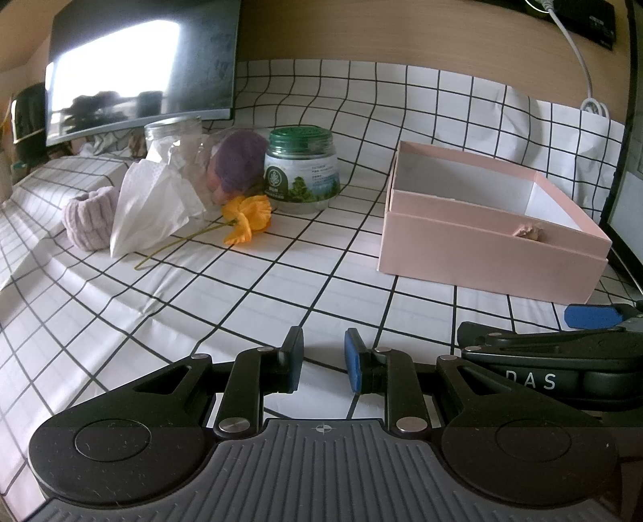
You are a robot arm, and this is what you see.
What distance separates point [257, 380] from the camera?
around 8.0cm
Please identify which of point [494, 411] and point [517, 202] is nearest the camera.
point [494, 411]
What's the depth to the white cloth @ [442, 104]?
around 35.3cm
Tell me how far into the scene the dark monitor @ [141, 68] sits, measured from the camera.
around 35.7cm
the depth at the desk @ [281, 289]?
around 21.4cm
